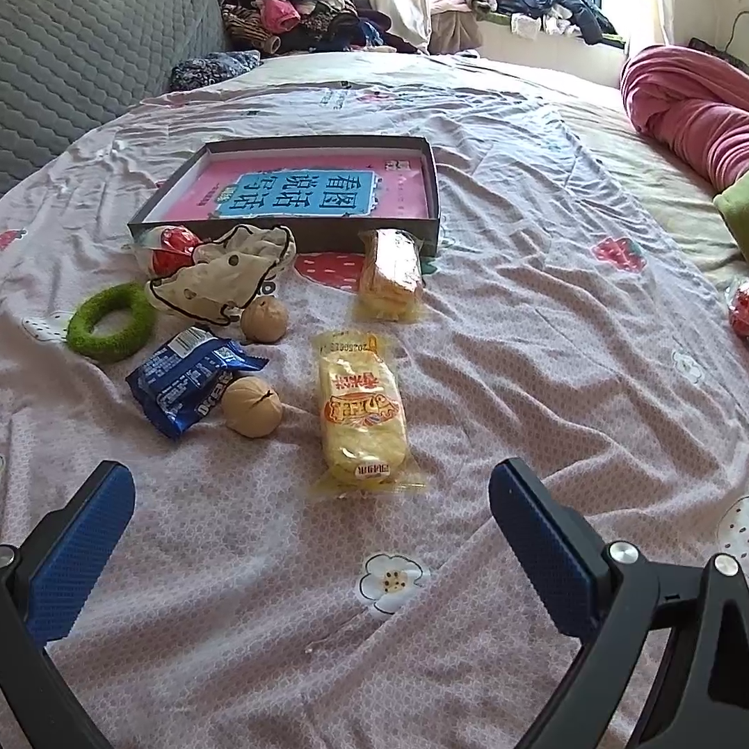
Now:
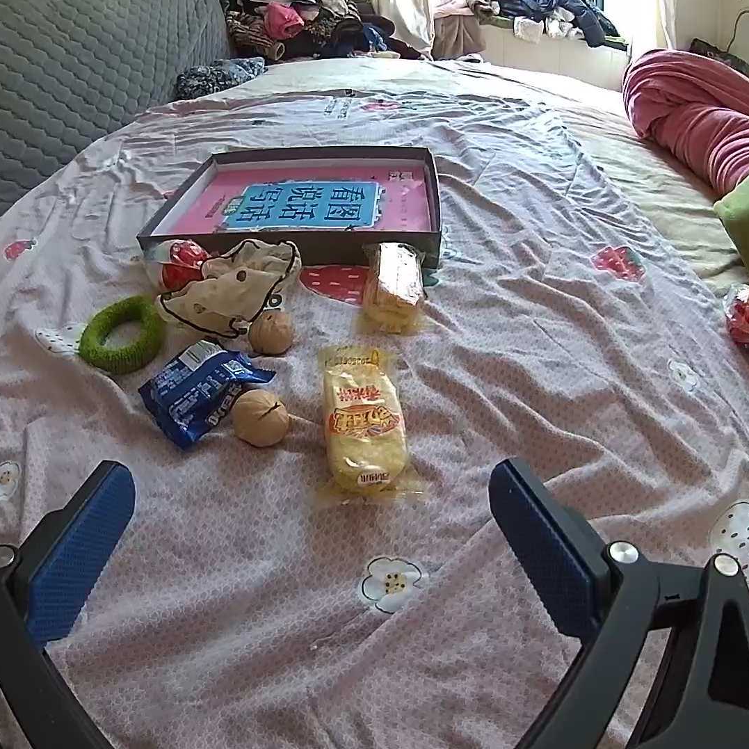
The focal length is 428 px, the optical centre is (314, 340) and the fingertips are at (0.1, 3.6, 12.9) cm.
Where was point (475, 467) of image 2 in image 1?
[477, 459]
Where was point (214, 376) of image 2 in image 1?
[204, 363]
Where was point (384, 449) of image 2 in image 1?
[383, 439]
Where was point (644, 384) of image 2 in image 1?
[649, 375]
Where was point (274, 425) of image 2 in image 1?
[266, 414]
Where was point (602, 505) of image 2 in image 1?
[610, 498]
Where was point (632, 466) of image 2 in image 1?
[639, 458]
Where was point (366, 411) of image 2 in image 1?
[363, 399]
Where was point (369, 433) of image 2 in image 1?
[367, 422]
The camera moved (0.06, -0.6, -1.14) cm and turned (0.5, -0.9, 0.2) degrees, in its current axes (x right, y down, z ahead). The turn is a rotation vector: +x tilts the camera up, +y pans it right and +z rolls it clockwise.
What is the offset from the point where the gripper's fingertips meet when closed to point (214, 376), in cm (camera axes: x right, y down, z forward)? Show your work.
Match in image 1: (204, 363)
Lens distortion: small
With the camera's turn undone = (204, 363) rotated by (-0.5, 0.9, -0.2) degrees = (211, 367)
Shift in y = 367 - 376 = -9 px, too small to triangulate
Estimated depth ~ 25.7 cm
Right of the camera = (x - centre x) * depth / focal length = (214 - 314) * 25.7 / 428 = -6.0 cm
Down from the camera = (y - centre y) * depth / focal length = (376 - 340) * 25.7 / 428 = 2.2 cm
Offset = (right, down, depth) - fingertips = (-6.0, 2.2, 25.7) - (0.1, 3.6, 12.9) = (-6.1, -1.4, 12.8) cm
Is that point where the fingertips would close? no
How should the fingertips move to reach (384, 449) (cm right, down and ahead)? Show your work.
Match in image 1: (383, 439)
Lens distortion: small
With the camera's turn undone = (383, 439) rotated by (-0.5, 0.9, -0.2) degrees = (390, 443)
Shift in x = 390 - 384 = 6 px, too small to triangulate
Estimated depth ~ 20.3 cm
Right of the camera ~ 3.4 cm
Down from the camera ~ 5.4 cm
Offset = (right, down, depth) - fingertips = (3.4, 5.4, 20.3) - (0.1, 3.6, 12.9) = (3.3, 1.8, 7.4) cm
Is that point where the fingertips would close? no
